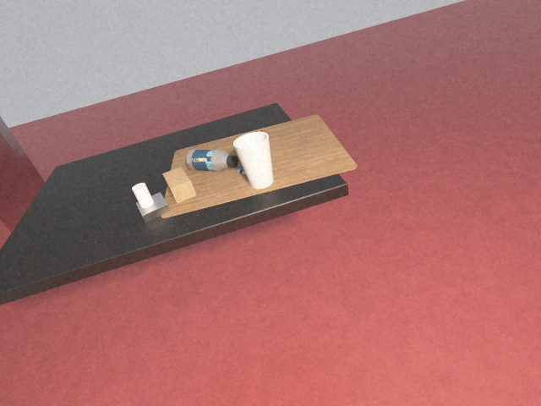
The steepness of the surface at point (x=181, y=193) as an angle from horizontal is 90 degrees.
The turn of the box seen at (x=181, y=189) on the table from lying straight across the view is 63 degrees.
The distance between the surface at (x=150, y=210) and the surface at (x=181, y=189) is 3.1 inches.
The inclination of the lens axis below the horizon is 34 degrees.
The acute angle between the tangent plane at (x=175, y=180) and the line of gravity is 90 degrees.
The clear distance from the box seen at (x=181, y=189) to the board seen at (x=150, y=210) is 0.7 inches.
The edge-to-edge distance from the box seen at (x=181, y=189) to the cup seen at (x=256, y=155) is 4.7 inches.
